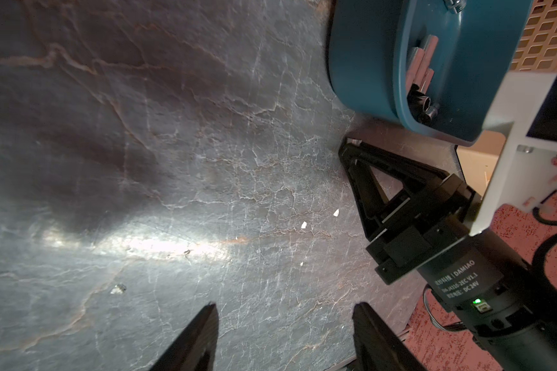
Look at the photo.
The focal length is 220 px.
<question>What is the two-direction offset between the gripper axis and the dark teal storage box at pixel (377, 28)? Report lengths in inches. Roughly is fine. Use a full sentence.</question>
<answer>The gripper should go 2 in to the right and 4 in up.</answer>
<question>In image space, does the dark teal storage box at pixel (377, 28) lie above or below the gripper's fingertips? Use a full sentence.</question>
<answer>In the picture, the dark teal storage box at pixel (377, 28) is above the gripper's fingertips.</answer>
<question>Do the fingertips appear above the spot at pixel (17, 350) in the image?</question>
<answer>Yes.</answer>
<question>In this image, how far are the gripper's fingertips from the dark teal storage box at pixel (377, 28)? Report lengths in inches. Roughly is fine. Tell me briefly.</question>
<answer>Looks like 6 in.</answer>
